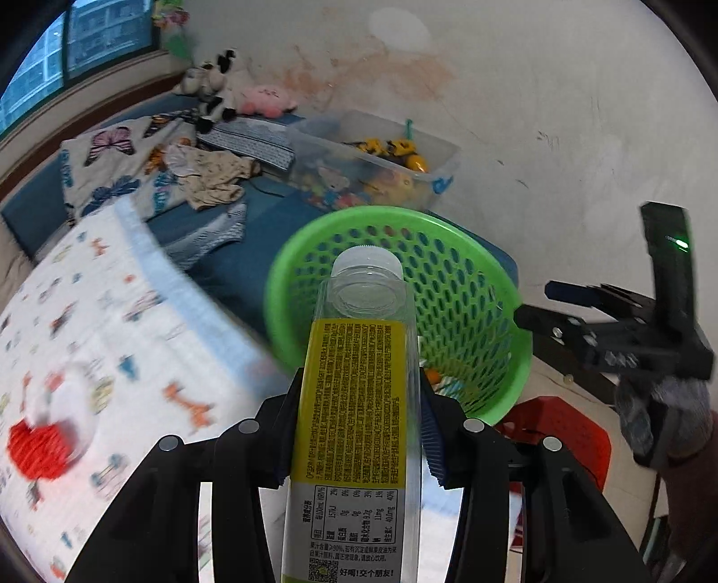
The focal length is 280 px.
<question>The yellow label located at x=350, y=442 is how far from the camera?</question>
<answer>81 mm</answer>
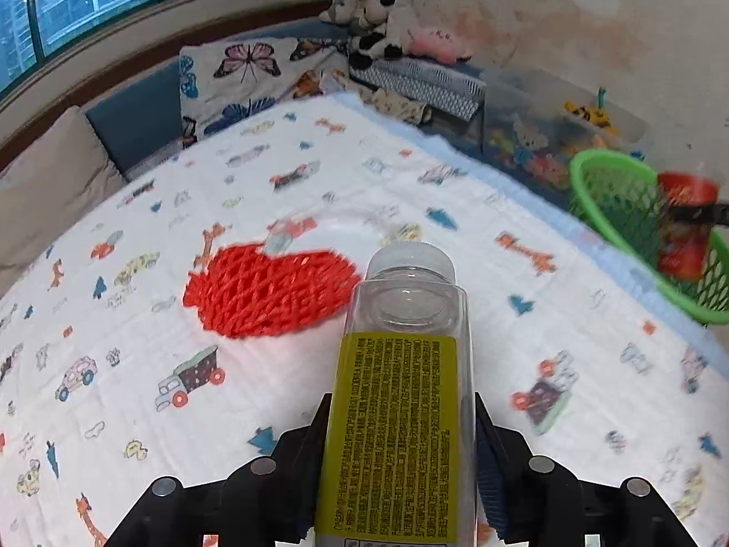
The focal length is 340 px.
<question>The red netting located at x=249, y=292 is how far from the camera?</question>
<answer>172 mm</answer>
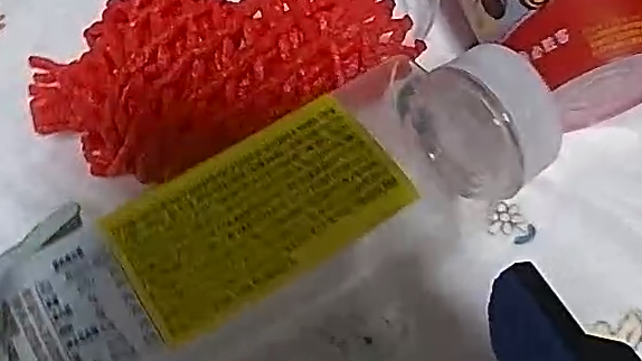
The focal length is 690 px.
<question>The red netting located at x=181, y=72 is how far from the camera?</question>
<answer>174 mm</answer>
